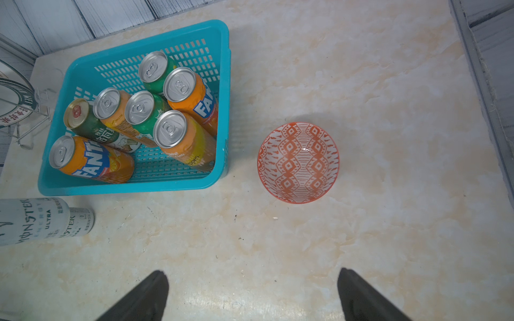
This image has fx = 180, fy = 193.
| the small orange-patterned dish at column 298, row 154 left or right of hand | right |
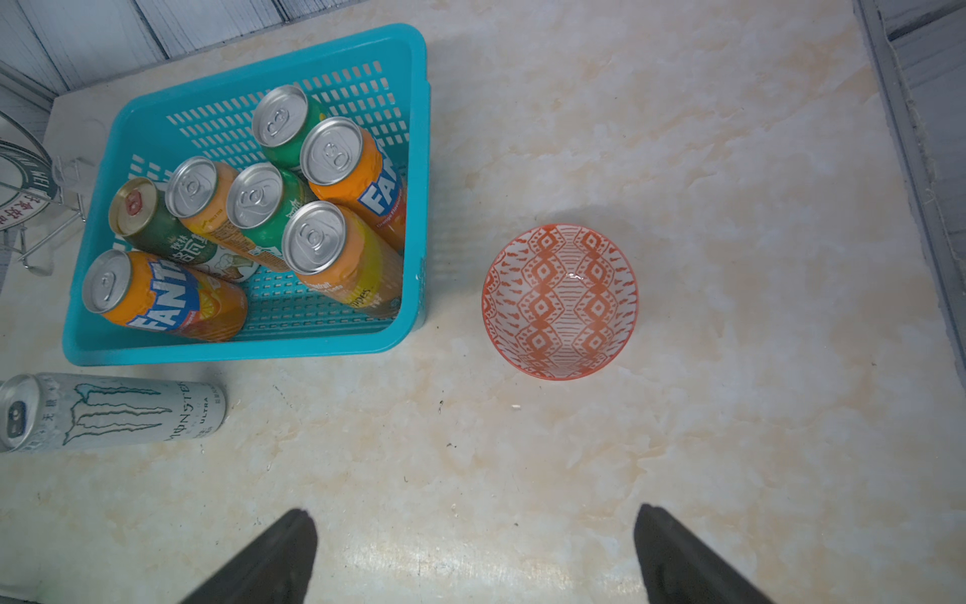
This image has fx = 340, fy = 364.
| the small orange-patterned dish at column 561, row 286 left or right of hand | right |
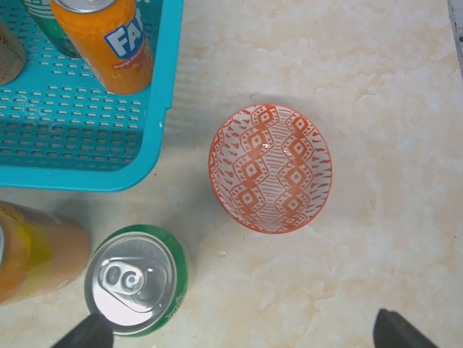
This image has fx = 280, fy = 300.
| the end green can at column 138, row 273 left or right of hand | left |
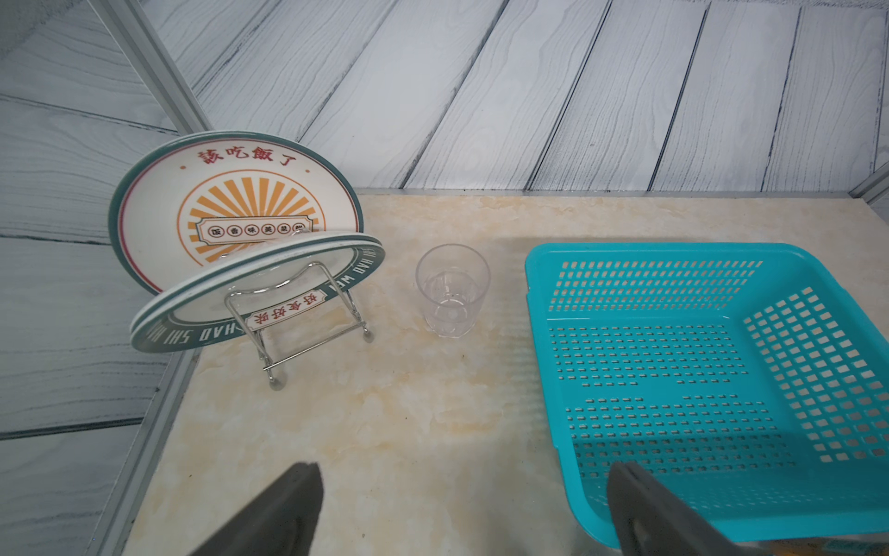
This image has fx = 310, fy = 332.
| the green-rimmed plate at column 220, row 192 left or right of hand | left |
